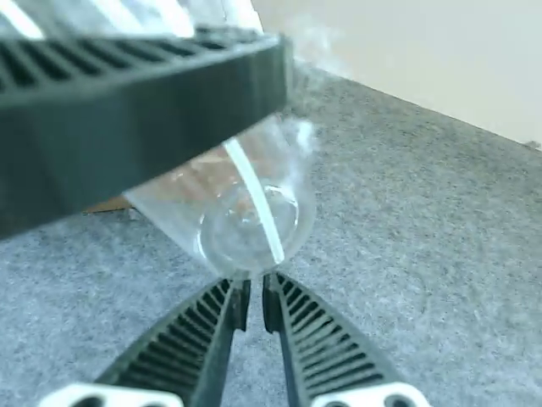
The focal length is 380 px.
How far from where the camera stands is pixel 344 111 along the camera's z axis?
0.44m

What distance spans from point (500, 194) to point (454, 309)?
153mm

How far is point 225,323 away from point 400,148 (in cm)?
33.5

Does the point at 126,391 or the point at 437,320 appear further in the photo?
the point at 437,320

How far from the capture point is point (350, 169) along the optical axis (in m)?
0.36

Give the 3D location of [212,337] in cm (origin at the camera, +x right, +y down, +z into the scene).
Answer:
(-1.7, 3.3, 9.5)

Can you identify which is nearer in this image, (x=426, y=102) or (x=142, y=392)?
(x=142, y=392)

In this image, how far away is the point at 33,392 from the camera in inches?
7.71

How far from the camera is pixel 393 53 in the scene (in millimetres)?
418

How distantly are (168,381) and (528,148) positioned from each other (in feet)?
1.41

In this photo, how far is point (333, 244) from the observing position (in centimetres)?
29.1

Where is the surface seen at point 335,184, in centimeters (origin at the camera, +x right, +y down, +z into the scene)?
(4.9, -1.8, 34.5)

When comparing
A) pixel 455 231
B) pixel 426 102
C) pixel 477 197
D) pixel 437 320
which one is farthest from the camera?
pixel 426 102

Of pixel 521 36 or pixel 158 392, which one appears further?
pixel 521 36

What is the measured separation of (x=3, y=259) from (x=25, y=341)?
2.59 inches

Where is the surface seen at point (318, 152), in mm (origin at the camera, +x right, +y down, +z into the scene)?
(36, -51, 378)

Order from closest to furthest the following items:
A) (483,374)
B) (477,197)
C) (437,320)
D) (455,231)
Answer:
(483,374), (437,320), (455,231), (477,197)

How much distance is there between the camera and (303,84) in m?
0.48

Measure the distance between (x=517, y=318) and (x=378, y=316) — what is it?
98 mm

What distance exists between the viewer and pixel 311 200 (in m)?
0.33

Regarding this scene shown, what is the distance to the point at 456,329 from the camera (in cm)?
25.0

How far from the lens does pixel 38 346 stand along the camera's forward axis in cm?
21.3

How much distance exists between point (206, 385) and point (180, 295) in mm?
169
